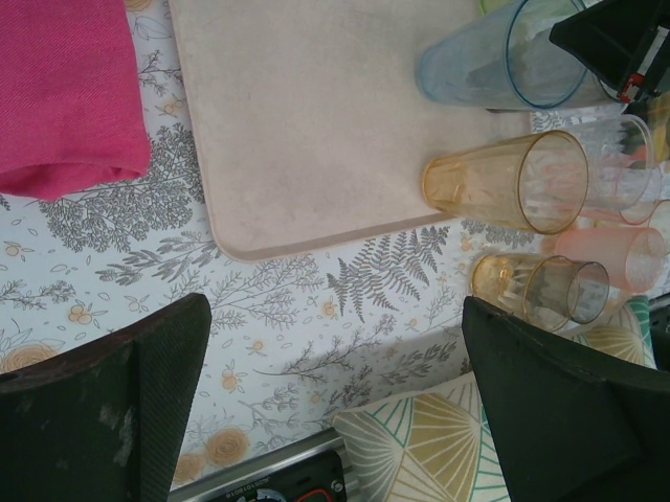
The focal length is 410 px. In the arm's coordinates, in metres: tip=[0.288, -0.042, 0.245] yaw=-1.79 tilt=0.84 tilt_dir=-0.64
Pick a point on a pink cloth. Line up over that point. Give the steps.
Pink cloth: pixel (73, 135)
Going straight down, the gripper lands at: (228, 243)
Error right in the image ~ -0.109 m
Error up in the image ~ 0.083 m
Image right, in the arm's axes = (cos(yaw), sin(yaw)) = (cos(-1.79), sin(-1.79)) = (-0.217, -0.976)
Image up, in the arm's axes = (-sin(yaw), cos(yaw)) = (0.976, -0.217)
Move = error right * image right + error up * image up = -0.109 * (-0.217, -0.976) + 0.083 * (0.976, -0.217) = (0.105, 0.088) m
Target = tip + move = (0.288, -0.042) + (0.105, 0.088) = (0.393, 0.046) m
Length of the move = sqrt(0.105**2 + 0.088**2) = 0.137 m
Lined up already (within 0.02 m)? 0.137 >= 0.02, so no
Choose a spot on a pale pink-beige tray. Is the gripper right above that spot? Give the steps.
Pale pink-beige tray: pixel (317, 133)
Going straight down, the gripper lands at: (228, 243)
Error right in the image ~ 0.084 m
Error up in the image ~ 0.101 m
Image right, in the arm's axes = (cos(yaw), sin(yaw)) = (cos(-1.79), sin(-1.79)) = (-0.217, -0.976)
Image up, in the arm's axes = (-sin(yaw), cos(yaw)) = (0.976, -0.217)
Move = error right * image right + error up * image up = 0.084 * (-0.217, -0.976) + 0.101 * (0.976, -0.217) = (0.080, -0.104) m
Target = tip + move = (0.288, -0.042) + (0.080, -0.104) = (0.368, -0.146) m
Length of the move = sqrt(0.080**2 + (-0.104)**2) = 0.131 m
Lined up (within 0.02 m)? 0.131 >= 0.02, so no
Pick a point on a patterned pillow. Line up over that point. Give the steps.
Patterned pillow: pixel (417, 445)
Going straight down, the gripper lands at: (228, 243)
Error right in the image ~ 0.142 m
Error up in the image ~ -0.177 m
Image right, in the arm's axes = (cos(yaw), sin(yaw)) = (cos(-1.79), sin(-1.79)) = (-0.217, -0.976)
Image up, in the arm's axes = (-sin(yaw), cos(yaw)) = (0.976, -0.217)
Move = error right * image right + error up * image up = 0.142 * (-0.217, -0.976) + (-0.177) * (0.976, -0.217) = (-0.204, -0.100) m
Target = tip + move = (0.288, -0.042) + (-0.204, -0.100) = (0.084, -0.142) m
Length of the move = sqrt((-0.204)**2 + (-0.100)**2) = 0.227 m
Lined up already (within 0.02 m)? 0.227 >= 0.02, so no
